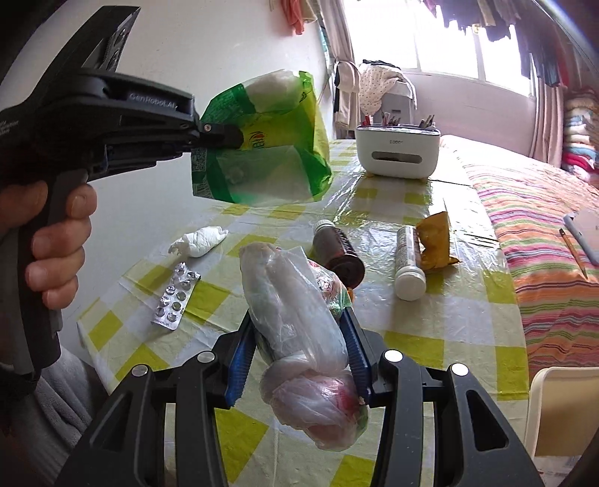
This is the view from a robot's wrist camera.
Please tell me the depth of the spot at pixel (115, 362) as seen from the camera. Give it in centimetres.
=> Estimated at 17.6 cm.
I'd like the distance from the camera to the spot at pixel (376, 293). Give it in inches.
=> It's 8.9 in away.
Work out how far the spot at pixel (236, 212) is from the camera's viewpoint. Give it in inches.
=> Depth: 17.2 in.
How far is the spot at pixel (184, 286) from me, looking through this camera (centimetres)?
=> Approximately 25.1 cm.
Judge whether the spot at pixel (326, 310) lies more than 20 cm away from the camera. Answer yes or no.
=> no
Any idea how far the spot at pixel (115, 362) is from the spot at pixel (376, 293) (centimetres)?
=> My estimate is 30.1 cm.
